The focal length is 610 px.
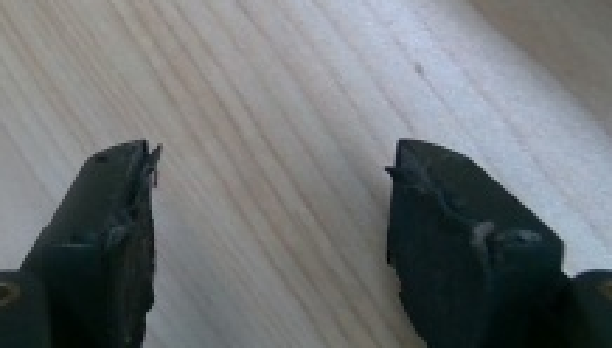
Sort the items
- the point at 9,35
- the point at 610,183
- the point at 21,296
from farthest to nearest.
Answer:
the point at 9,35 → the point at 610,183 → the point at 21,296

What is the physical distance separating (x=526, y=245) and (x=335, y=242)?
5.9cm

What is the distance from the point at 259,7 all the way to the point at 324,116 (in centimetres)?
3.0

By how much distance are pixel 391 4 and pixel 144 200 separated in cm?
7.3

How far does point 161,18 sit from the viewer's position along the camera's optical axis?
0.467ft

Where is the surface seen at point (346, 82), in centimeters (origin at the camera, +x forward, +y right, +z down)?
(13.3, 0.8, -2.0)

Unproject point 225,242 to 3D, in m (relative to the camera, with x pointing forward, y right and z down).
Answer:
(0.132, -0.018, 0.015)

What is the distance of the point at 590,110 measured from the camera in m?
0.124

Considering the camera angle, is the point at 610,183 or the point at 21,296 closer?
the point at 21,296

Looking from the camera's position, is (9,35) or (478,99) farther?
(9,35)

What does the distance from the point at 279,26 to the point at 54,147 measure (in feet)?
0.201

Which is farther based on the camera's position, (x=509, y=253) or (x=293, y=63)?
(x=293, y=63)

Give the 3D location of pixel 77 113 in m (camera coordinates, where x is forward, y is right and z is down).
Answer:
(0.143, -0.056, -0.015)

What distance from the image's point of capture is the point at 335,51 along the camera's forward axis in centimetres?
13.4

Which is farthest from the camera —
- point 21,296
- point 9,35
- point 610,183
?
point 9,35

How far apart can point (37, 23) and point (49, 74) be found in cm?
1.5

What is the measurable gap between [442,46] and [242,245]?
0.194 feet

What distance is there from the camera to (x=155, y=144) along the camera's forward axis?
13.8cm

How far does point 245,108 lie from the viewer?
0.136 m

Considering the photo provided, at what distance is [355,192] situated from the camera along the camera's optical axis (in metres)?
0.129

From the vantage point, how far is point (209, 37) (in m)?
0.140

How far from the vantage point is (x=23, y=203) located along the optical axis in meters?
0.141

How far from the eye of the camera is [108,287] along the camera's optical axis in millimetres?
71
